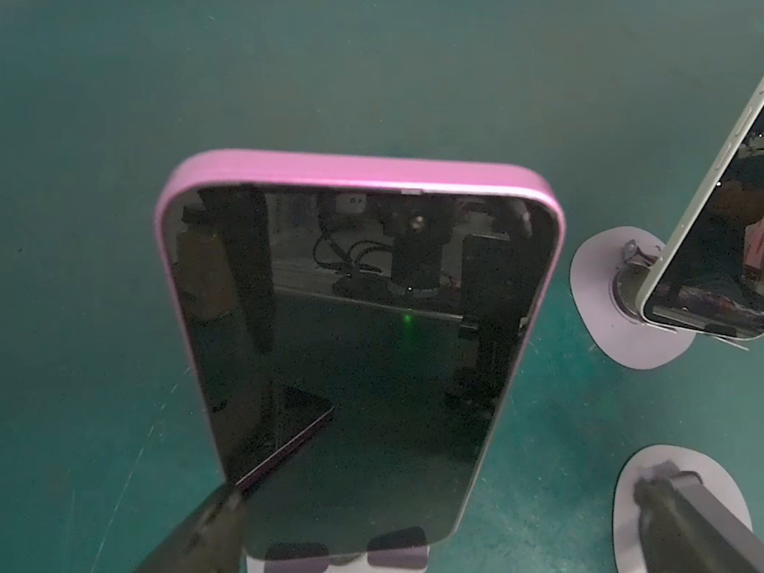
fingertip-to-lilac phone stand at pixel x=643, y=346 lateral offset - 12.0 centimetres right
the pink-edged phone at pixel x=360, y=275 left or right of hand - left
